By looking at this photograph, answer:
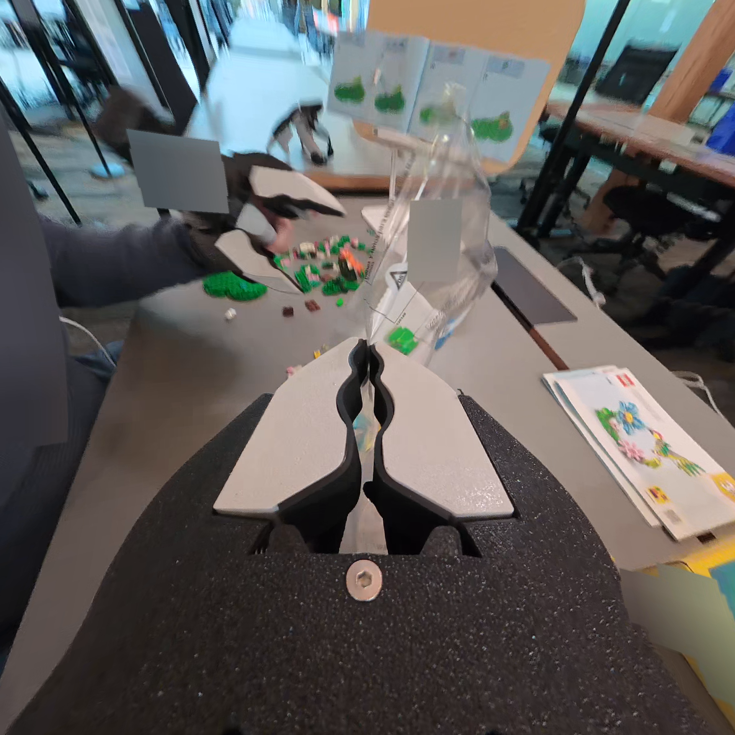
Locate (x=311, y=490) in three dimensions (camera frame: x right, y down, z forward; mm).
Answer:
(-12, 27, 67)

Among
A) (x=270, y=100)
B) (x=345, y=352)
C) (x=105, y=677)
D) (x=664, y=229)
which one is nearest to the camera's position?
(x=105, y=677)

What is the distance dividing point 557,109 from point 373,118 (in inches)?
75.16

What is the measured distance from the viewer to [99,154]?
2.601m

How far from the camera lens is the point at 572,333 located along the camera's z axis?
51.6 cm

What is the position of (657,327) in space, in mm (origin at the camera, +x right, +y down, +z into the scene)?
(1655, -226, 1762)

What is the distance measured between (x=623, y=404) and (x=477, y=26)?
0.610 metres

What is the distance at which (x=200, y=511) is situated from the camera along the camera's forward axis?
63mm

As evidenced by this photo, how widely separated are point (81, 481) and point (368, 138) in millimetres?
721

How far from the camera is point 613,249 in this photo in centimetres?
200.8

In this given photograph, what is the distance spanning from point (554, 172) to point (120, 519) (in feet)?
8.867

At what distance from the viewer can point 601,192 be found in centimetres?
244.4

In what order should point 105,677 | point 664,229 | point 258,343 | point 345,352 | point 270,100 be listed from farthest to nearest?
point 664,229 → point 270,100 → point 258,343 → point 345,352 → point 105,677

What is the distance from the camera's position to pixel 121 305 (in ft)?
4.906

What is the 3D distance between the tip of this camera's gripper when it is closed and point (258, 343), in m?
0.337

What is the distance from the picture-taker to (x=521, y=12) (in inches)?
17.85

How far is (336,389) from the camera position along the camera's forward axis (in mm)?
96

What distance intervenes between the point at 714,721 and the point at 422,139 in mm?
781

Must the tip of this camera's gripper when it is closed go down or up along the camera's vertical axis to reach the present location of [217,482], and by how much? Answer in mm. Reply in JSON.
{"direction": "down", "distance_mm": 35}

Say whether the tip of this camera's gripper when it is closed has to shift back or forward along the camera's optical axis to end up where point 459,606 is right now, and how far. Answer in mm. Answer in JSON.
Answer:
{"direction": "back", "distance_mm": 97}

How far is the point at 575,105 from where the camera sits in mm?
1615

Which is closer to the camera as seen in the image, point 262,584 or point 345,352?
point 262,584

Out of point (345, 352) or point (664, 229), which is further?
point (664, 229)

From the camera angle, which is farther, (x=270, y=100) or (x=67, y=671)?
(x=270, y=100)

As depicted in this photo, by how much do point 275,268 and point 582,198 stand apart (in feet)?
11.712

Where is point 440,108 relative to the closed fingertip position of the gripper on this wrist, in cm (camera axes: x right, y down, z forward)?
(12.9, -44.8, 40.1)

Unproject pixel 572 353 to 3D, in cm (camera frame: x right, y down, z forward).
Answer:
(32.2, -2.3, 48.4)
